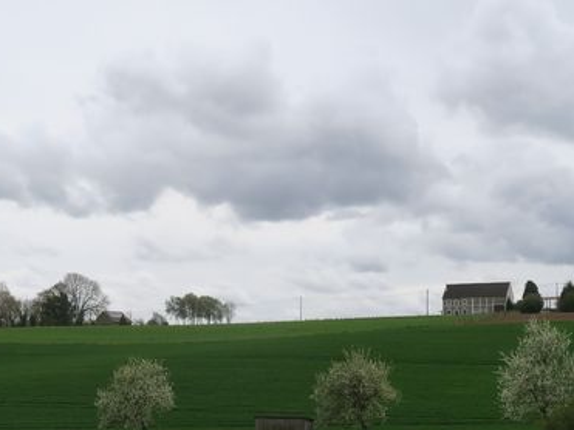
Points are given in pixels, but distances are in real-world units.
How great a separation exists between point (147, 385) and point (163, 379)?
1.52 m

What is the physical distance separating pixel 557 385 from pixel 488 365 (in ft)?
115

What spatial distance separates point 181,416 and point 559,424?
29.6 metres

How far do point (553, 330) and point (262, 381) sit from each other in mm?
31127

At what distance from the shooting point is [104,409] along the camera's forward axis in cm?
4544

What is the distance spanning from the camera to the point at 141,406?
44828mm

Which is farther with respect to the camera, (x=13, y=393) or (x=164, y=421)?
(x=13, y=393)

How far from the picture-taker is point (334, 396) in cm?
4298

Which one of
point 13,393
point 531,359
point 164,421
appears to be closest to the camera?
point 531,359

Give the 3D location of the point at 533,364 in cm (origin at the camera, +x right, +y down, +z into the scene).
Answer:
(1238, 751, 4278)

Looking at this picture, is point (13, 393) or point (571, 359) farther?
point (13, 393)

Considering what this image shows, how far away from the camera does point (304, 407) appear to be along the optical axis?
60319 millimetres

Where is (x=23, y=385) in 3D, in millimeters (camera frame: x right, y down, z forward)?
(-20878, 13664, 70468)

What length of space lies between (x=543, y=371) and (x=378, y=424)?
12925 millimetres

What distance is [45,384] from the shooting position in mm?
71357

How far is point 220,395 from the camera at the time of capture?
6479 centimetres

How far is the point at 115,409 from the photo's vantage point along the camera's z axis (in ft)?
147

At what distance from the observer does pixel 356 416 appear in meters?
42.8

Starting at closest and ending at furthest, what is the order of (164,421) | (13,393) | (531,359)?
(531,359) < (164,421) < (13,393)

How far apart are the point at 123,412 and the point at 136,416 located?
74 centimetres

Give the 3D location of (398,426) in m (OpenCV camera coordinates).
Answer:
(6.74, 12.81, 51.86)

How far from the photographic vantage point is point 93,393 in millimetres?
67037
